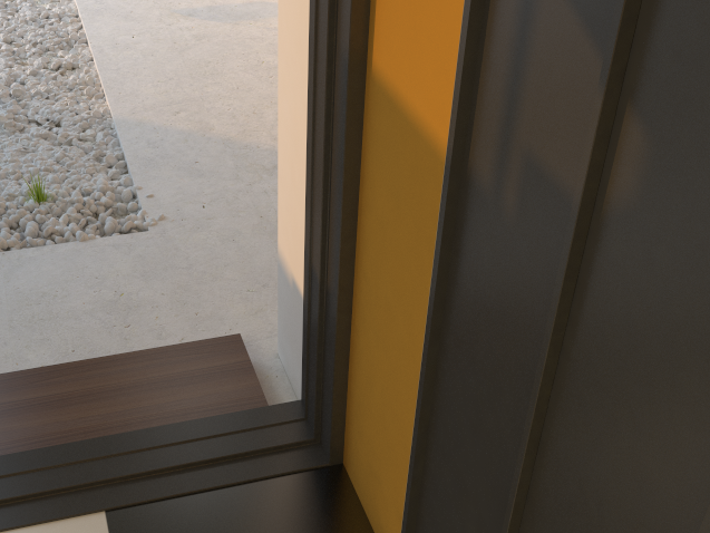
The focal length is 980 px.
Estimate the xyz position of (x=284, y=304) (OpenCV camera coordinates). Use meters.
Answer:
(-0.20, 0.11, 2.75)

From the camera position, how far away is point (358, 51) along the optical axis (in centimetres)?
180

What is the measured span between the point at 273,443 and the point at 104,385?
54 cm

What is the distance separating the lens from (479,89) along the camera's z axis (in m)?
1.44

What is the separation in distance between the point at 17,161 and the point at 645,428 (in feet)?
10.6

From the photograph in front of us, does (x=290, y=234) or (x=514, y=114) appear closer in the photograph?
(x=514, y=114)

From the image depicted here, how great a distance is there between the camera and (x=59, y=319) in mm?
3023

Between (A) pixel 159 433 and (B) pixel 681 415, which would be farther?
(A) pixel 159 433

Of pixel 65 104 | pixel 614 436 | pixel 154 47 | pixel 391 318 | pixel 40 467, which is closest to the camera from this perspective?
pixel 614 436

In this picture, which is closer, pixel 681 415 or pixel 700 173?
pixel 700 173

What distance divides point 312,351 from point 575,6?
1307 mm

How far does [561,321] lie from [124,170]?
9.54 ft

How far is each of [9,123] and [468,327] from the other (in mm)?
3049

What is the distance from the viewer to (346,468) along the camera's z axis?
2379mm

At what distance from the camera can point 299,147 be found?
7.73 feet

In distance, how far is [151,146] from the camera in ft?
13.1

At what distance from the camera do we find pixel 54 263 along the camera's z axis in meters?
3.27

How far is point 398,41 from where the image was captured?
166 centimetres

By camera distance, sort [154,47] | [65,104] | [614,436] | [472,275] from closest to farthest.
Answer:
[614,436]
[472,275]
[65,104]
[154,47]

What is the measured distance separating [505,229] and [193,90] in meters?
3.23

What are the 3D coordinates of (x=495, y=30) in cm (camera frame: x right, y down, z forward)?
(19, -32, 137)

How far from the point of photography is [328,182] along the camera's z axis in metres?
2.03

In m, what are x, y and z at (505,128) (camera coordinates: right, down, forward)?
(0.20, -0.19, 1.39)
